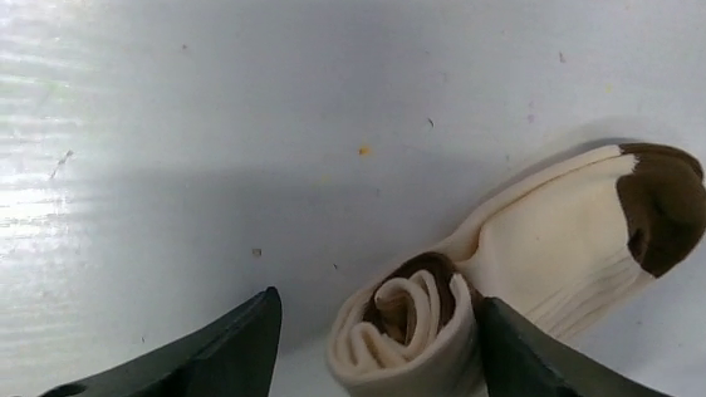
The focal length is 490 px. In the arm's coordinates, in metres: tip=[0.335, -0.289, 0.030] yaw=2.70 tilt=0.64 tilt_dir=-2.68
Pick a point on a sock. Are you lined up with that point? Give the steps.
Sock: at (568, 243)
Spot straight below the gripper: (376, 300)
Gap right in the image ≈ 0.073 m
Gap up in the image ≈ 0.008 m
Image right, in the arm's axes = (cos(yaw), sin(yaw)) = (cos(2.70), sin(2.70)) = (-0.904, 0.427)
Image up, in the arm's axes = (-sin(yaw), cos(yaw)) = (-0.427, -0.904)
Move = gap right × image right + gap up × image up = 0.073 × (-0.904, 0.427) + 0.008 × (-0.427, -0.904) = (-0.069, 0.024) m
Goal = tip + move = (0.335, -0.289) + (-0.069, 0.024) = (0.266, -0.265) m
Length of the move = √((-0.069)² + 0.024²) = 0.073 m
Lined up (within 0.02 m)? 0.073 ≥ 0.02, so no
